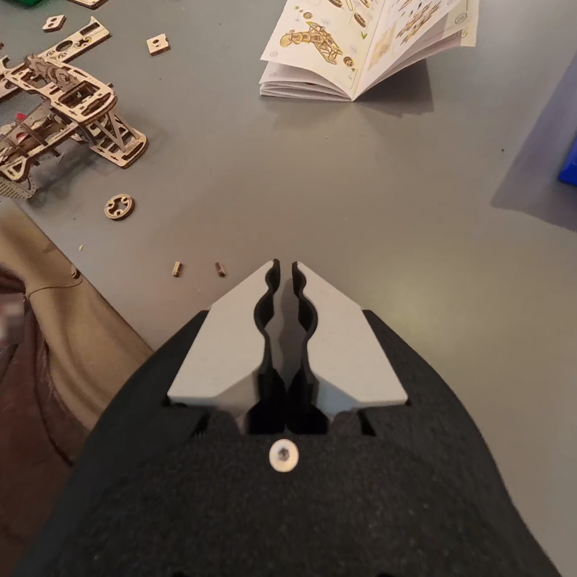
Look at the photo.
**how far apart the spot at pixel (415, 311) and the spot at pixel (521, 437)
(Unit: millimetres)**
77 mm

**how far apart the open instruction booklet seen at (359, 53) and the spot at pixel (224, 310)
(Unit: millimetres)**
278 mm

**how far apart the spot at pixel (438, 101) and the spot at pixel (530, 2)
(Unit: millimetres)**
152 mm

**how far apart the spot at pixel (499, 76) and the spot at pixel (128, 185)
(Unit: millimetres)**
334 mm

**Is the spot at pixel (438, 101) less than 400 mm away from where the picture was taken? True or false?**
True

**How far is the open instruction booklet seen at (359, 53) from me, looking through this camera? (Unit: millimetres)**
226 mm

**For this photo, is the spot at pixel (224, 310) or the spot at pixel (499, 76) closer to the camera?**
The spot at pixel (224, 310)

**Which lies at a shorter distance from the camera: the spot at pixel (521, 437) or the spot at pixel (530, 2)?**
The spot at pixel (521, 437)

